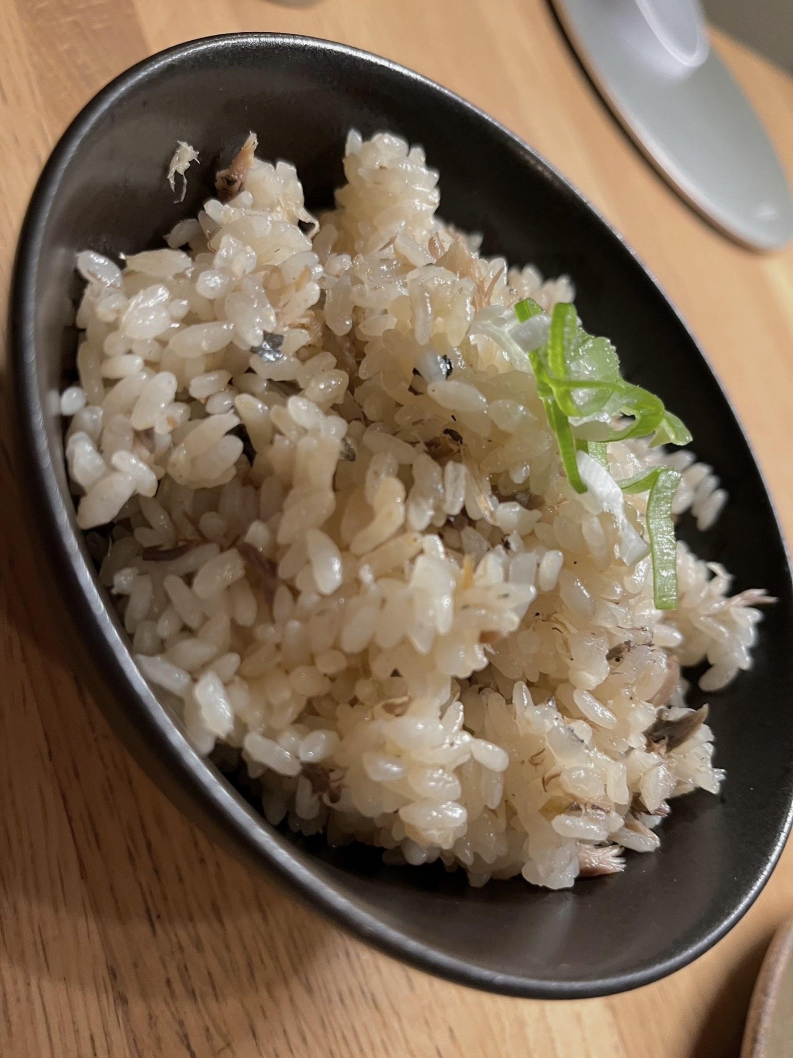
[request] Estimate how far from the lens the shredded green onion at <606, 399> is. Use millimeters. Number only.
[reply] 131
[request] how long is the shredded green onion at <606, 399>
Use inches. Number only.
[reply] 1.5
